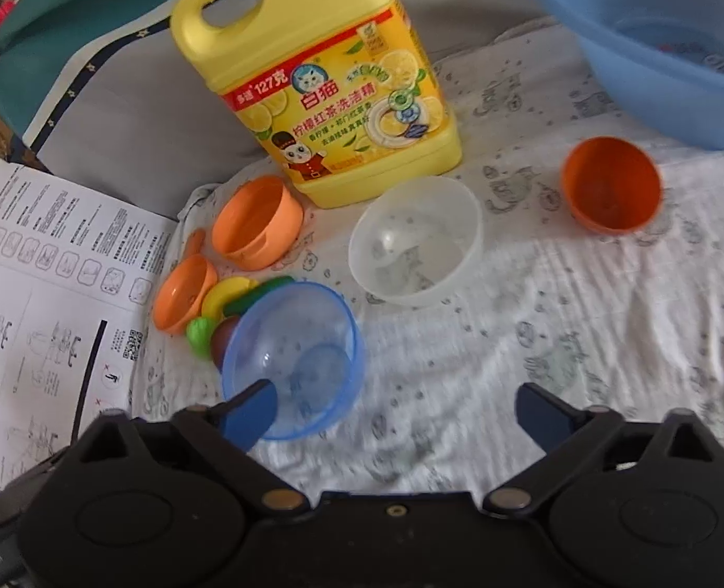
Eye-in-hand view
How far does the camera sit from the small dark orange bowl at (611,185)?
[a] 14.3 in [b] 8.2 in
b
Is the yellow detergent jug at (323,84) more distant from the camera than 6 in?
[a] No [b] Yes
b
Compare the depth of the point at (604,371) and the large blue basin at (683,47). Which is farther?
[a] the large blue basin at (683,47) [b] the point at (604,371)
a
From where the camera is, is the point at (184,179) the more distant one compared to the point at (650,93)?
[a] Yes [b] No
a
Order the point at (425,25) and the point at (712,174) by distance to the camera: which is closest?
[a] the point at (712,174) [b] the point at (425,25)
a
